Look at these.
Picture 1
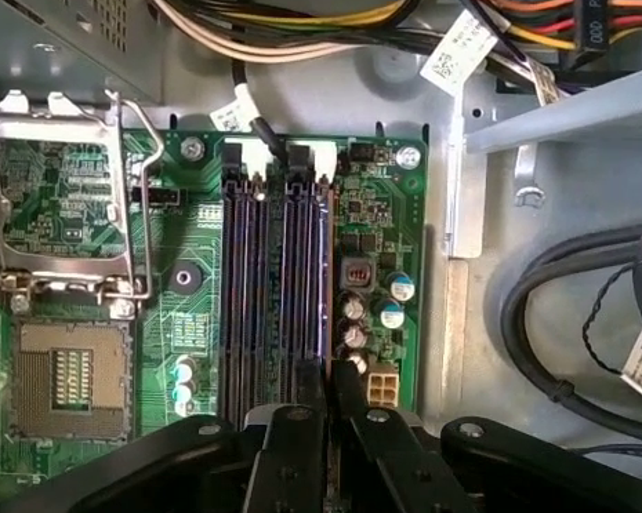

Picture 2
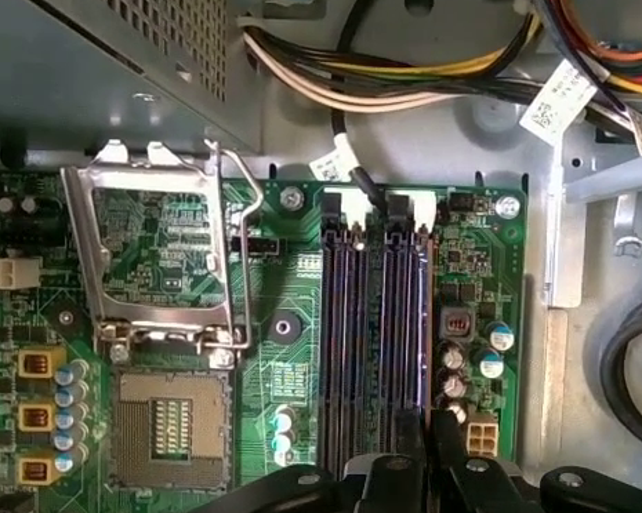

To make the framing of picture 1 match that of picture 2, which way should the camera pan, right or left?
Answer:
left
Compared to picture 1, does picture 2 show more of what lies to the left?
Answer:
yes
